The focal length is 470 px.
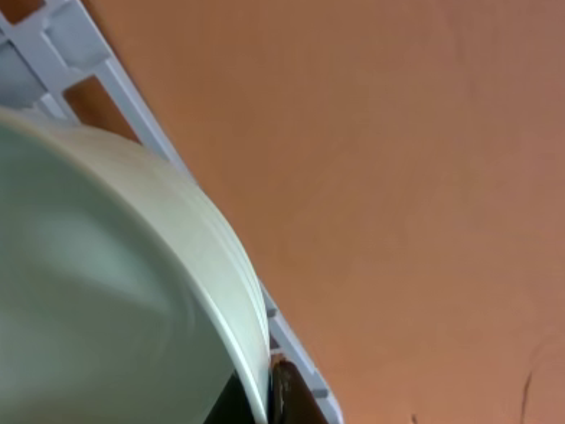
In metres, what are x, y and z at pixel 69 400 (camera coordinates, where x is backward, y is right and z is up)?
(-0.128, -0.060, -0.053)

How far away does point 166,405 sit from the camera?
0.430 ft

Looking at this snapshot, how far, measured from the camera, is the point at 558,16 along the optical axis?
0.287 meters

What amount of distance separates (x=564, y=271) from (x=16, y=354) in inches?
15.62

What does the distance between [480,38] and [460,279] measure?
198 mm

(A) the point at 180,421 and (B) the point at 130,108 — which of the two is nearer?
(A) the point at 180,421

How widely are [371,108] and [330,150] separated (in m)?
0.043

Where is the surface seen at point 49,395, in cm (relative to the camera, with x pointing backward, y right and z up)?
(-12.7, -6.5, -5.1)

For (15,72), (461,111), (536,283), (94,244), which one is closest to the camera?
(94,244)

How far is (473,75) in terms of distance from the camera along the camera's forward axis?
31.3 cm

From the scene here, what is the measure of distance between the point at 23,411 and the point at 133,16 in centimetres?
26.8

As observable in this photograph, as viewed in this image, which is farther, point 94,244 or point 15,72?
point 15,72

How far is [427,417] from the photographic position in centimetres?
51.4

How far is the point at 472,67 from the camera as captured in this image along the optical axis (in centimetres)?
30.9

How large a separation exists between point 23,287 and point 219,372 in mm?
56

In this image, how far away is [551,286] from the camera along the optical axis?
0.393m

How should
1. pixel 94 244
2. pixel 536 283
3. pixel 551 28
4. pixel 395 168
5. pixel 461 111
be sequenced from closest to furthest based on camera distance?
pixel 94 244 < pixel 551 28 < pixel 461 111 < pixel 395 168 < pixel 536 283

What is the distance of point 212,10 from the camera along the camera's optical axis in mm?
308

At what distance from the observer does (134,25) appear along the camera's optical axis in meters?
0.316

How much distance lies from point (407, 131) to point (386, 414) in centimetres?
33.6

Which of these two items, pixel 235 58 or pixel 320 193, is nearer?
pixel 235 58

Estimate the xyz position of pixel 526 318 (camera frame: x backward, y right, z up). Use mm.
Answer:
(-415, 213, -92)

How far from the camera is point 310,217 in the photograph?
1.280 feet
